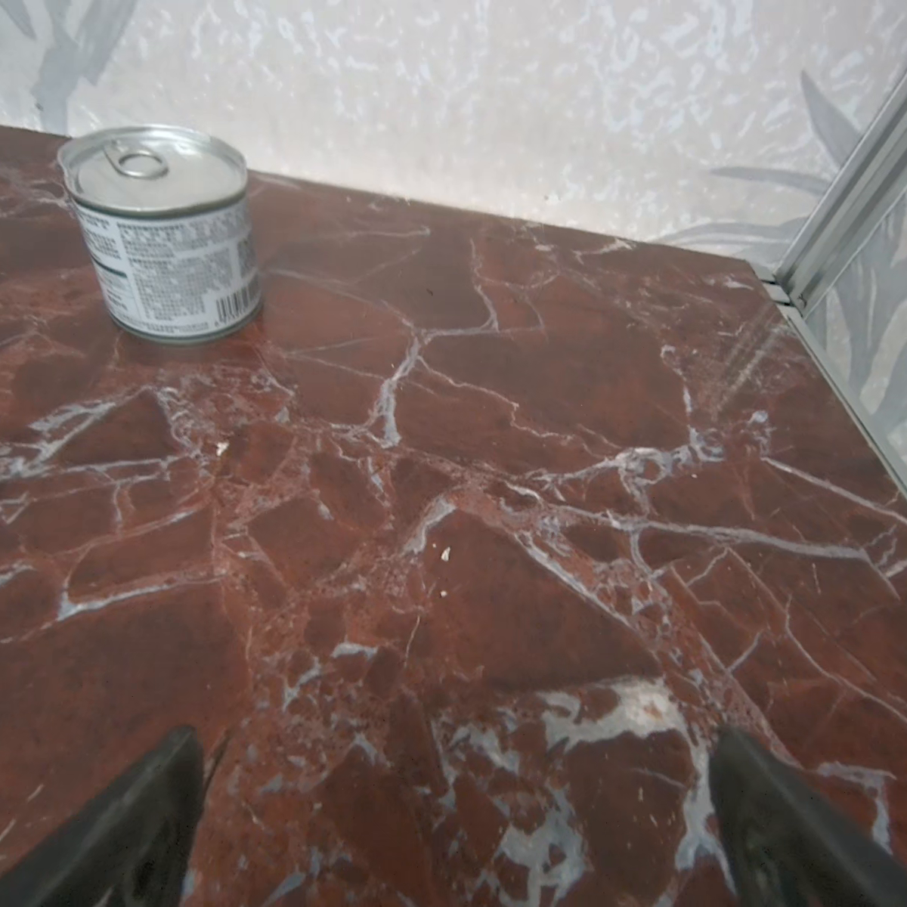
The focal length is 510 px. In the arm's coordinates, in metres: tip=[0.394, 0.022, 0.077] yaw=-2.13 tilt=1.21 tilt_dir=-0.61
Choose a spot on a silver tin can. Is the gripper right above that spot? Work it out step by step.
Silver tin can: pixel (167, 243)
Where the gripper would land: (421, 820)
Offset right in the image ≈ -0.120 m
Offset up in the image ≈ 0.177 m
Image right, in the arm's axes = (cos(yaw), sin(yaw)) = (cos(-2.13), sin(-2.13)) = (-0.531, -0.848)
Image up, in the arm's axes = (-sin(yaw), cos(yaw)) = (0.848, -0.531)
Move = offset right × image right + offset up × image up = -0.120 × (-0.531, -0.848) + 0.177 × (0.848, -0.531) = (0.214, 0.008) m
Target = tip + move = (0.394, 0.022) + (0.214, 0.008) = (0.608, 0.030) m
Distance to move = √(0.214² + 0.008²) = 0.214 m
Lined up (within 0.02 m)? 0.214 ≥ 0.02, so no
